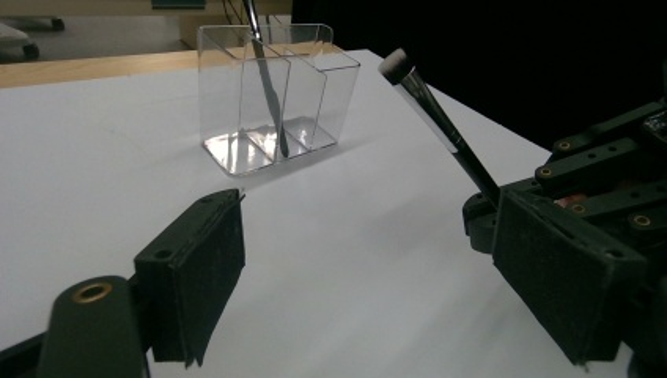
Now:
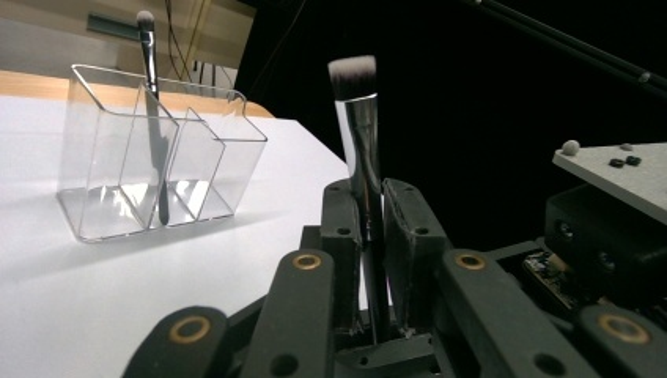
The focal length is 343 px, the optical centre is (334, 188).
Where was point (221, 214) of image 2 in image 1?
[327, 144]
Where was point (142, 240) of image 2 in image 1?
[273, 171]
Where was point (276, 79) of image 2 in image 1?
[330, 14]
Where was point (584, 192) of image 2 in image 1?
moved
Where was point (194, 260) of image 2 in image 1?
[317, 183]
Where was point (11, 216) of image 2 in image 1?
[179, 165]
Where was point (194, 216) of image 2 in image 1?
[306, 147]
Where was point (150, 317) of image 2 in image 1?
[299, 227]
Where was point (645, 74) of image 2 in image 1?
out of view
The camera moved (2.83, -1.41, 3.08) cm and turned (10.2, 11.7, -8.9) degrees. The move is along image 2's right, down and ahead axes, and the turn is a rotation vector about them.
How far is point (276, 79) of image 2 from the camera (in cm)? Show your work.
Same point in image 1: (330, 14)
Lens distortion: small
With the camera's turn undone = (330, 14) rotated by (-10.2, -11.7, 8.9) degrees = (283, 79)
Parallax in x = 283 - 276 = 7 px, too small to triangulate
Depth by eye ≈ 140.6 cm
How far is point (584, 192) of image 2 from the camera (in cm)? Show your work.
Same point in image 1: it moved, so can't triangulate
Depth by eye ≈ 14.0 cm
